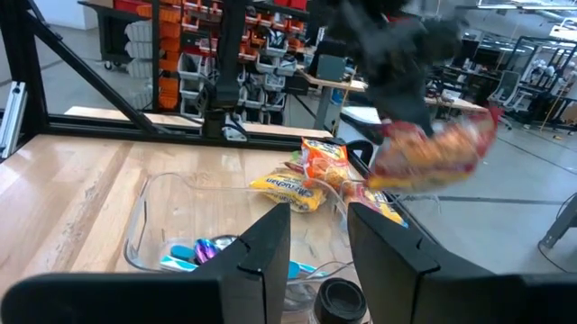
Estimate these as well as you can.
If the camera may only move in a straight line, which of the packet at column 281, row 183 or the jar lid is the shorter trip to bump?
(a) the packet
(b) the jar lid
Answer: (b)
To bring the camera into contact with one of the packet at column 281, row 183 or the jar lid, which needs more travel?
(a) the packet
(b) the jar lid
Answer: (a)
